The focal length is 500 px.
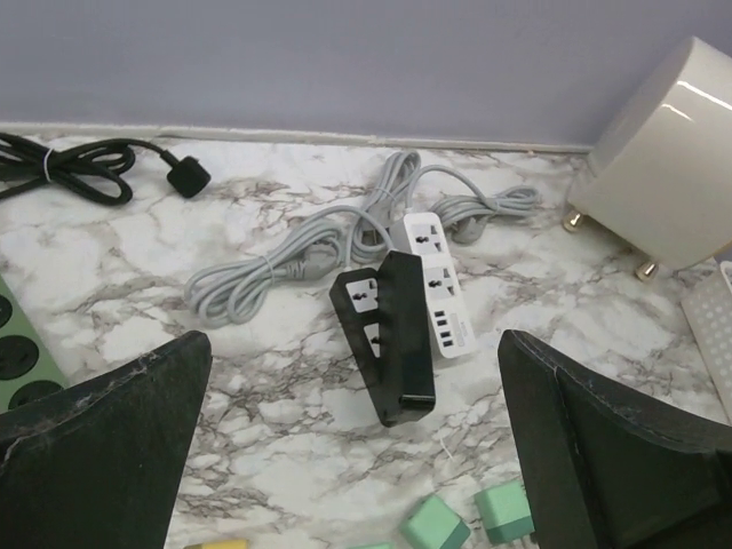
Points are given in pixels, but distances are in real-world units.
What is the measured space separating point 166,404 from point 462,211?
1.725 feet

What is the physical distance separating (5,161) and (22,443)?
529 millimetres

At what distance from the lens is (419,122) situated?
69.3 cm

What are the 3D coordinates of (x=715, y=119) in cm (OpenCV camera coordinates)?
(37.5, -16.6, 51.6)

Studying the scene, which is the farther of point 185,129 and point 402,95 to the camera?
point 402,95

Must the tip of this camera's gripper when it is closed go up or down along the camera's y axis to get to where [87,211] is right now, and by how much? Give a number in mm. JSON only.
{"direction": "up", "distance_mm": 84}

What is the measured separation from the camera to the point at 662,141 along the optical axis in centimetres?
53.8

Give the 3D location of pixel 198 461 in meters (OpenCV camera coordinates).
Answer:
(-0.138, 0.155, 0.410)

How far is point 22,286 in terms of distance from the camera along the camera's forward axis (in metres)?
0.445

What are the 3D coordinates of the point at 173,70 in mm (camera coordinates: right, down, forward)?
(-204, -217, 532)

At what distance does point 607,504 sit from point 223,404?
0.401m

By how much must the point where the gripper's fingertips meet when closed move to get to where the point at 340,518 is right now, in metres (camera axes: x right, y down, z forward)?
(-0.019, 0.186, 0.268)

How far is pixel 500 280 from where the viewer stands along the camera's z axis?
61.3 cm

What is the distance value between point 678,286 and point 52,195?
807 mm

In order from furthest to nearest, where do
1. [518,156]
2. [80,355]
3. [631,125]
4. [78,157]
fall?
[518,156] > [631,125] > [78,157] > [80,355]

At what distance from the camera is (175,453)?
4.82 inches

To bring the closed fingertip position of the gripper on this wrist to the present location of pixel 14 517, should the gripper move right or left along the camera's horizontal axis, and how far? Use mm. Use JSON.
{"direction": "left", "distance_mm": 45}

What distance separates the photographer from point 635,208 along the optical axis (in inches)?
23.77

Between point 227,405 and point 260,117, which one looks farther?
point 260,117

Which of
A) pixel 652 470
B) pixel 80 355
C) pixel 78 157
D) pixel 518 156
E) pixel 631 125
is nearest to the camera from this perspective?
pixel 652 470

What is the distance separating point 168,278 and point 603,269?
1.835ft

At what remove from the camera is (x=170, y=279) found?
48.9 cm

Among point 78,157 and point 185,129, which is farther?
point 185,129

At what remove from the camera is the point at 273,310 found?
50.3 centimetres

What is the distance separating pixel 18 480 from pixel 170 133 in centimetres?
58.1

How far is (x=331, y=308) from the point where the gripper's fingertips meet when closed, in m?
0.376

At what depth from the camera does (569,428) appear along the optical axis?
0.099 m
